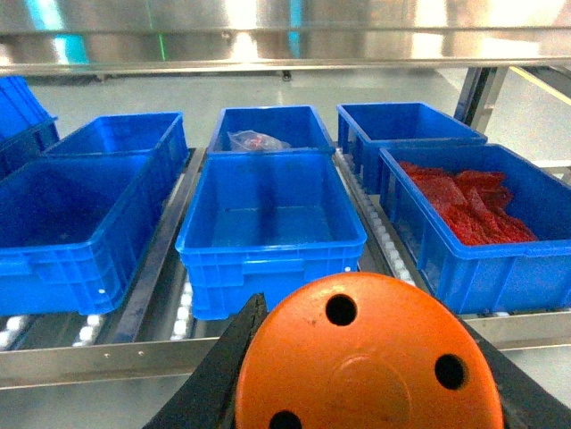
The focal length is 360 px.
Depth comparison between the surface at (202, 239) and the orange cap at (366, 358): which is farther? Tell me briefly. That's the surface at (202, 239).
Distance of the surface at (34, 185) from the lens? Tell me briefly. Around 92.9 cm.
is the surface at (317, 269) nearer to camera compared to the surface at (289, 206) yes
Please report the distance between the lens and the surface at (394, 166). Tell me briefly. The camera is 88.3 cm from the surface at (394, 166).
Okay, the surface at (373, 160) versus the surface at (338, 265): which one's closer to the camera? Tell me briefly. Should be the surface at (338, 265).
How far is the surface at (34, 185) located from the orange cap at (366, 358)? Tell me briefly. roughly 111.2 cm
